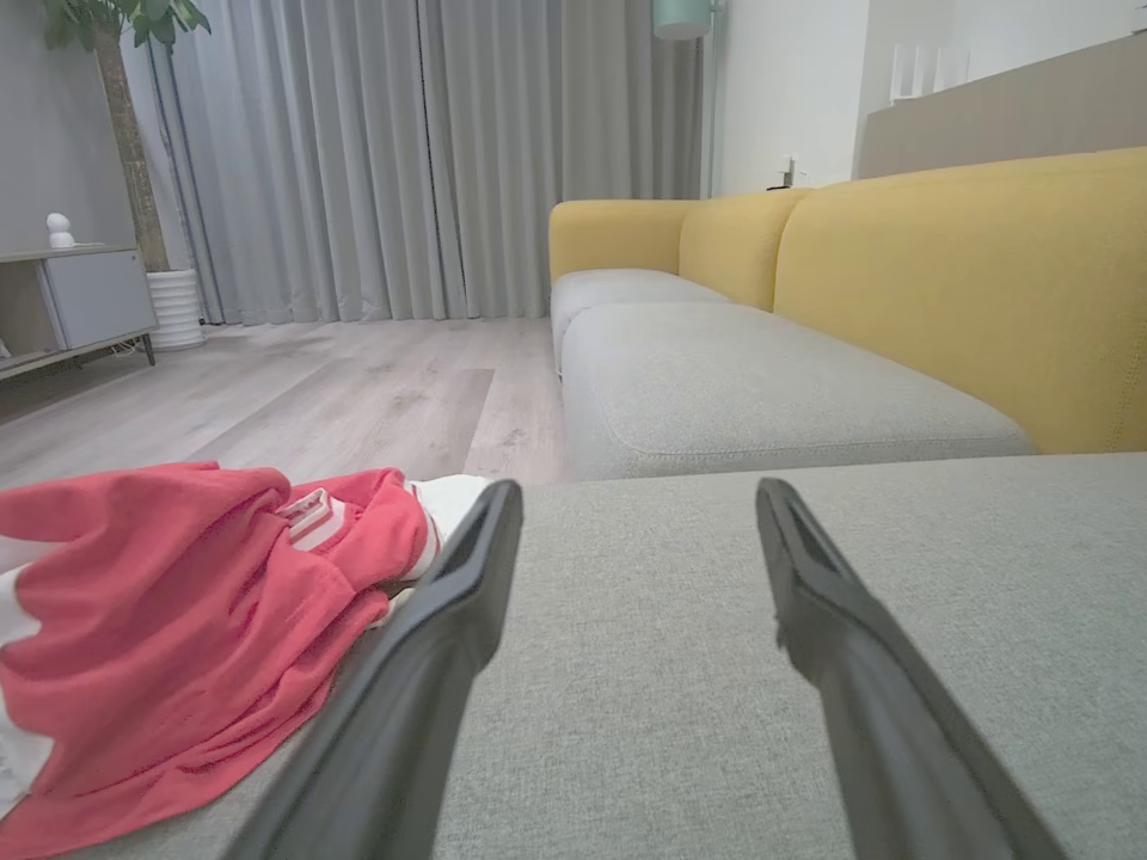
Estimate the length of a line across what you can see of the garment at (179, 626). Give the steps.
Real span ≈ 13.4 cm
Edges: (179, 465), (179, 812)
Span in the image = 812 - 465 = 347 px
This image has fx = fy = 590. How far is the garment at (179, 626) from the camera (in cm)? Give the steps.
Distance from the camera = focal length · real span / span in the image = 590 · 13.4 / 347 = 22.8 cm
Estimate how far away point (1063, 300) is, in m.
0.732
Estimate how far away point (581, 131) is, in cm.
337.7
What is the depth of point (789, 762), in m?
0.223
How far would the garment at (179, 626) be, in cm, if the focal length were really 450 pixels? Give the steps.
Distance from the camera = focal length · real span / span in the image = 450 · 13.4 / 347 = 17.4 cm
